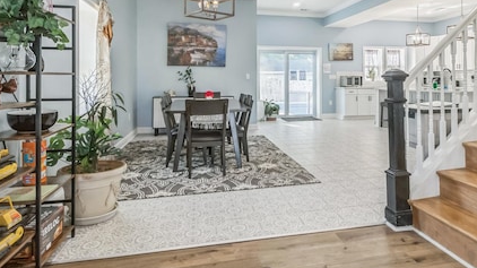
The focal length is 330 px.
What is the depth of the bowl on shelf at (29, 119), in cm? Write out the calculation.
Edge pixels: (6, 120), (57, 119)
Physical span ~ 26.9 cm
Apparent span = sqrt((57 - 6)**2 + (120 - 119)**2) = 51 px
Depth = focal length * physical span / apparent span = 330 * 26.9 / 51 = 174.1 cm
